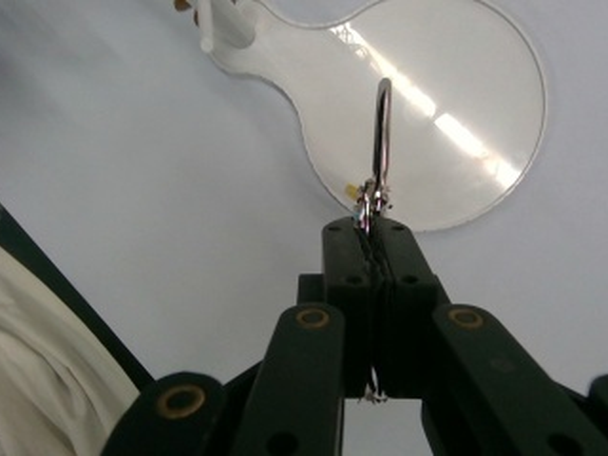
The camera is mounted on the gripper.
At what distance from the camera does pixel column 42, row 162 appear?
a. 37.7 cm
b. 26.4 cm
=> a
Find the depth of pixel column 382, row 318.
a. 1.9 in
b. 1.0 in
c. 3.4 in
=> c
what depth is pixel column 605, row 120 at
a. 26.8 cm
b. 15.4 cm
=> a
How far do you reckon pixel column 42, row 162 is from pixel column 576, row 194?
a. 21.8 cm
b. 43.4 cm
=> b
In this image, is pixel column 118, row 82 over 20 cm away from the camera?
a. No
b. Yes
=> b
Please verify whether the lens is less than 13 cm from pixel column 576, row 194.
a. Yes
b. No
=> b
